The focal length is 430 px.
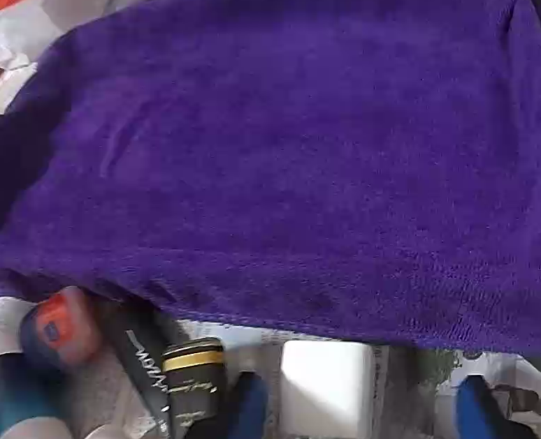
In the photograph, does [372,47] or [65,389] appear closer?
[65,389]

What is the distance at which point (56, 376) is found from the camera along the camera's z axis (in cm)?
15.9

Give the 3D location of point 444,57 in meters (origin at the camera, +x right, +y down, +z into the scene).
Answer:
(0.089, -0.091, 0.208)

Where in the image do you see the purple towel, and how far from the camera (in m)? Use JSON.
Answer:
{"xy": [282, 162], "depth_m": 0.193}

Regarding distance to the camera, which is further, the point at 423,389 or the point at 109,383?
the point at 109,383

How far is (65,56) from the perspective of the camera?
30.1 centimetres

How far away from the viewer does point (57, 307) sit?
0.548 ft

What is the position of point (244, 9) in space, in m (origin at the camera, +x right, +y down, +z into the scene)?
(-0.023, -0.140, 0.264)

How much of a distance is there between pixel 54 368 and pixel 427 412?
0.15m

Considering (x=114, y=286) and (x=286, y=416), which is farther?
(x=114, y=286)

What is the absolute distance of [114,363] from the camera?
167mm

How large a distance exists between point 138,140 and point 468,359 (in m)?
0.20

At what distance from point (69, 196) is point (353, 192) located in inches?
6.36

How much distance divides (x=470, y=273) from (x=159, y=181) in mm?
156

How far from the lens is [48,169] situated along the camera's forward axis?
0.839 feet

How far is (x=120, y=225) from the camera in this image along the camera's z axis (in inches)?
7.95

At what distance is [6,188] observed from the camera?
0.816ft

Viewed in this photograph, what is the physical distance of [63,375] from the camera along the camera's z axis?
0.16 metres

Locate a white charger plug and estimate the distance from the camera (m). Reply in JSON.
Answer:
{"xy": [327, 393], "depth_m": 0.113}
